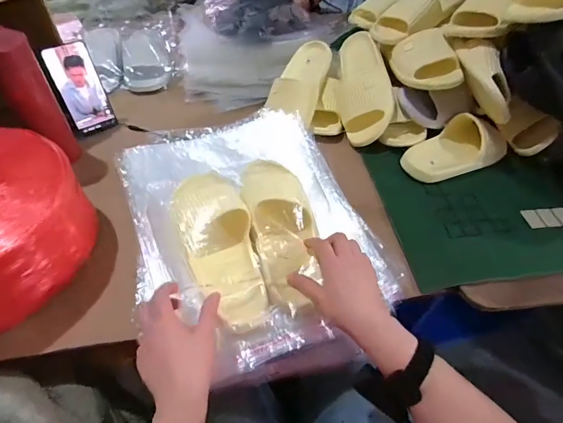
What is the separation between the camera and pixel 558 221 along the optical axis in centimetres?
65.9

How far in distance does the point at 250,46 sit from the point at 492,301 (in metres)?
0.68

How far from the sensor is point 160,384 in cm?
37.5

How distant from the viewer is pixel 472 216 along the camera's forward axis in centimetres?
65.5

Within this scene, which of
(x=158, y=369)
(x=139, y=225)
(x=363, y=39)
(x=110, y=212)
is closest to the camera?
(x=158, y=369)

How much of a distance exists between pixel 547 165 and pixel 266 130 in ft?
1.81

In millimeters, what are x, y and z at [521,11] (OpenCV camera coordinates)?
(399, -333, 616)

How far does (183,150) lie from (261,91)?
0.25 metres

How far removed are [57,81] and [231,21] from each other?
383mm

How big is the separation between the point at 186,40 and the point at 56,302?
58.6 cm

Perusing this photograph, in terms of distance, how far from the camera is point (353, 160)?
0.74 m

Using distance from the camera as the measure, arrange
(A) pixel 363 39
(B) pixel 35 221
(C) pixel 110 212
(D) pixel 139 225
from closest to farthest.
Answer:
(B) pixel 35 221
(D) pixel 139 225
(C) pixel 110 212
(A) pixel 363 39

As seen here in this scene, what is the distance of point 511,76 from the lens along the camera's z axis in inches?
29.50

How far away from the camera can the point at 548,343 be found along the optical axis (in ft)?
4.32

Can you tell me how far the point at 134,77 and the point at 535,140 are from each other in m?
0.83

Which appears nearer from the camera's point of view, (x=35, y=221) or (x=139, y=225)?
(x=35, y=221)

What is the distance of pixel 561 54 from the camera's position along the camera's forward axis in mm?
621

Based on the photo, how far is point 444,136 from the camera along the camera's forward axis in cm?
72.0

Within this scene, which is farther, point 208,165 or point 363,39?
point 363,39

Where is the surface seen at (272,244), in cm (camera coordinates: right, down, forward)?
(-1.3, 4.7, 52.3)

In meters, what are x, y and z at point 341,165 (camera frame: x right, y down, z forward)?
(0.122, -0.092, 0.749)

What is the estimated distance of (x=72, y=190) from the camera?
0.52 m

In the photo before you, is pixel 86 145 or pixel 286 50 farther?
pixel 286 50
